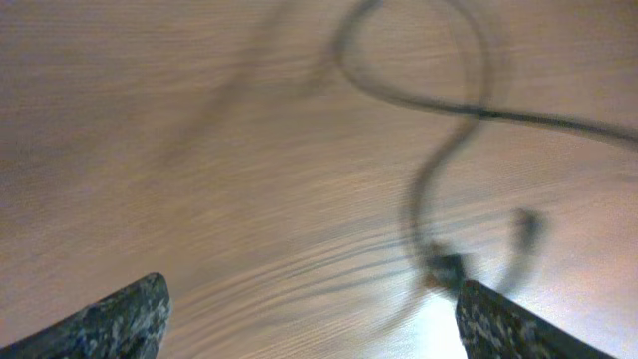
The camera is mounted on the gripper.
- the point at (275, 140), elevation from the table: 0.0 inches
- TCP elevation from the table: 5.2 inches
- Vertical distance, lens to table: 8.9 inches
